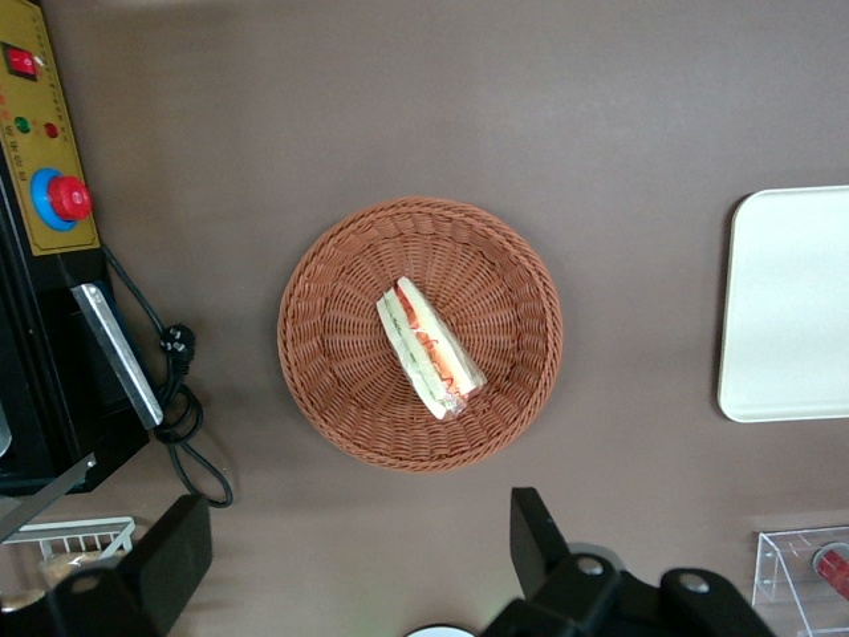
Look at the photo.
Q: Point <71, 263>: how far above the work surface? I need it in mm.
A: around 63mm
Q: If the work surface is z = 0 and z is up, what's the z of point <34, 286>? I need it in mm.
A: around 120mm
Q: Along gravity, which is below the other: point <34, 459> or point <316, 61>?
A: point <316, 61>
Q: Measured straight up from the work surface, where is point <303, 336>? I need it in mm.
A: around 39mm
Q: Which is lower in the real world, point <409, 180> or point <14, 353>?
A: point <409, 180>
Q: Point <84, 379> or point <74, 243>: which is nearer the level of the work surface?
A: point <74, 243>
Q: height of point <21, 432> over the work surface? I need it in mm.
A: around 137mm
